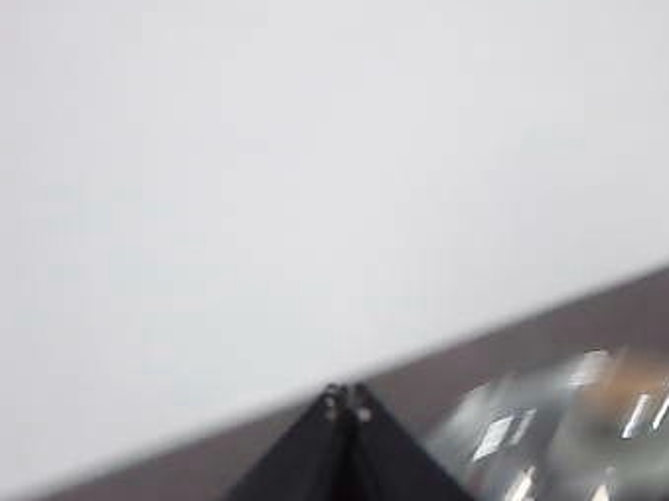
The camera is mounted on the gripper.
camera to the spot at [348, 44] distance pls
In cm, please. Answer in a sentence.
In this image, the depth of the spot at [348, 44] is roughly 80.9 cm.
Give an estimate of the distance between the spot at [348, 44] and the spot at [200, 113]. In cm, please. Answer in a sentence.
The direct distance between the spot at [348, 44] and the spot at [200, 113] works out to 14.8 cm.
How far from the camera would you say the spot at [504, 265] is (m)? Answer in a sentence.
The spot at [504, 265] appears at a camera distance of 0.912 m.
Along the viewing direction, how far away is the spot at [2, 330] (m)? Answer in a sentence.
Seen from the camera, the spot at [2, 330] lies at a depth of 0.766 m.
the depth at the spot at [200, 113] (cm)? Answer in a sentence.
Seen from the camera, the spot at [200, 113] lies at a depth of 78.6 cm.
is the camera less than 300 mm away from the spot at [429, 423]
No.
